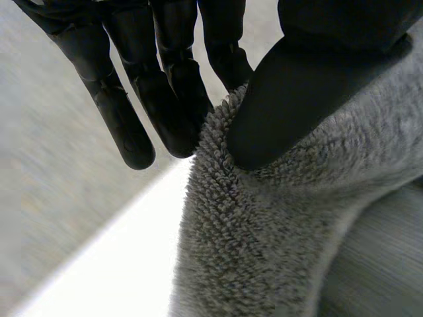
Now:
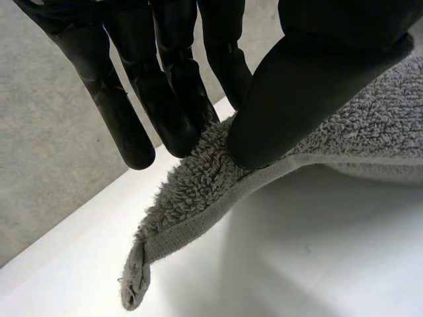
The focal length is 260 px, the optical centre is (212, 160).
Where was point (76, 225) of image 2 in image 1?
[67, 280]
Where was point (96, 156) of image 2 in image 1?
[86, 205]
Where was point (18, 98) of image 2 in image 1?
[2, 159]
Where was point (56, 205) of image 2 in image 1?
[48, 258]
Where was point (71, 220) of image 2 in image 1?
[63, 273]
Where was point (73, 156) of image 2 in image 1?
[62, 207]
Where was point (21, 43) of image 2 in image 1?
[3, 105]
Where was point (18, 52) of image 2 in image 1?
[0, 115]
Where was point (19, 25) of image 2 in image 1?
[0, 89]
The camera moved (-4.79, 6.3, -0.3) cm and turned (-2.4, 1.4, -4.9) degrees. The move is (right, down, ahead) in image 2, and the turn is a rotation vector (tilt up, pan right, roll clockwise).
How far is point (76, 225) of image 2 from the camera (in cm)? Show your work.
Same point in image 1: (67, 280)
Lens distortion: small
Without the rotation = (67, 280) rotated by (2.4, -1.4, 4.9) degrees = (52, 256)
Disparity in y = 256 - 225 = 31 px
Pixels from centre = 256 - 160 = 96 px
Depth = (focal length * move down - pixels from centre * move ahead) / disparity = (260 * 6.3 - 96 * (-0.3)) / 31 = (1638 - (-28.8)) / 31 = 1666.8 / 31 = 53.8 cm
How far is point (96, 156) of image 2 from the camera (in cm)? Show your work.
Same point in image 1: (86, 205)
Lens distortion: small
Without the rotation = (86, 205) rotated by (2.4, -1.4, 4.9) degrees = (76, 183)
Disparity in y = 183 - 156 = 27 px
Pixels from centre = 183 - 160 = 23 px
Depth = (focal length * move down - pixels from centre * move ahead) / disparity = (260 * 6.3 - 23 * (-0.3)) / 27 = (1638 - (-6.9)) / 27 = 1644.9 / 27 = 60.9 cm
